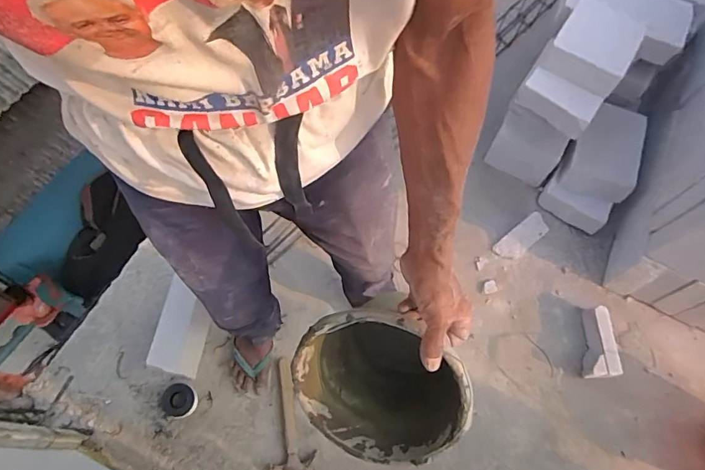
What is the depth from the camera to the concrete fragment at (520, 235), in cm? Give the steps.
Edge pixels: (495, 254), (541, 214)
Physical size across the line of sight ≈ 19.6 cm
Size in pixels = sqrt((541 - 495)^2 + (254 - 214)^2) = 61 px
Focal length ≈ 460 px
Depth = focal length * physical size / size in pixels = 460 * 19.6 / 61 = 147.8 cm
